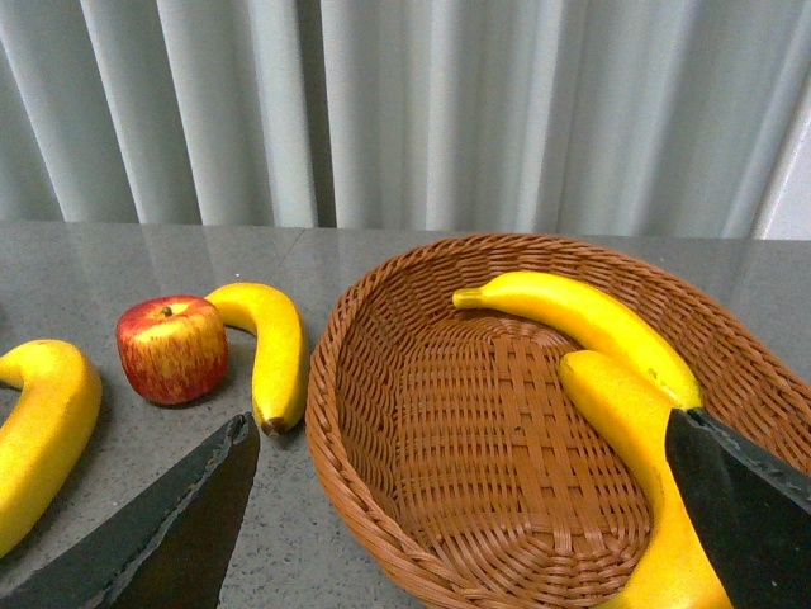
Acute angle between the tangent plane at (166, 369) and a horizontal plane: 80 deg
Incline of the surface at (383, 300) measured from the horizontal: 72 deg
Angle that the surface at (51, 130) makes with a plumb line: 1 deg
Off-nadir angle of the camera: 61 deg
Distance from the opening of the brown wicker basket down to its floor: 5.8 centimetres
